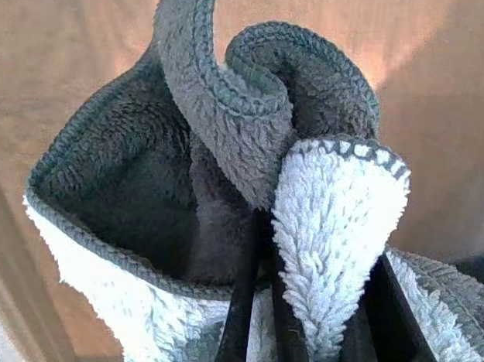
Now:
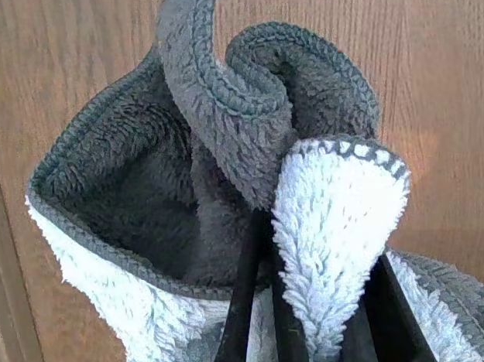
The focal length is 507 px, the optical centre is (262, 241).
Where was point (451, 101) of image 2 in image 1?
out of view
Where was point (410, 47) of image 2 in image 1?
out of view
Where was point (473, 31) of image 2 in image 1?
out of view
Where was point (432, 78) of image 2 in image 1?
out of view
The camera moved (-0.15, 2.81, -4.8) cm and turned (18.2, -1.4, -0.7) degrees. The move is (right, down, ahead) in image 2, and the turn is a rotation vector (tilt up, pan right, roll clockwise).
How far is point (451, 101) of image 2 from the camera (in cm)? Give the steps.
Match in image 1: out of view, so can't triangulate
Estimated depth ≈ 45.3 cm
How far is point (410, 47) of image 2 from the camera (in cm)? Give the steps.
Match in image 1: out of view, so can't triangulate
Estimated depth ≈ 43.4 cm
